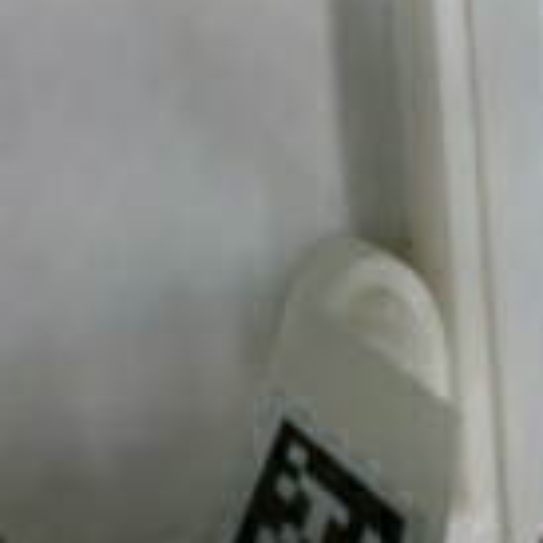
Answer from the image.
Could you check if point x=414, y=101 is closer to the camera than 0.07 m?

nope

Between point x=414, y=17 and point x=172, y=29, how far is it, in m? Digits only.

0.057

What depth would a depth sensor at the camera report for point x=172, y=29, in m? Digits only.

0.151

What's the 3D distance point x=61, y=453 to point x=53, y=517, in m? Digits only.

0.009

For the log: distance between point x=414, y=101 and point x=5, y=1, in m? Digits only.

0.097

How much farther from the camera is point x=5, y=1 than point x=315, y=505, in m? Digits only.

0.046

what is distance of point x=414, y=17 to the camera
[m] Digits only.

0.145

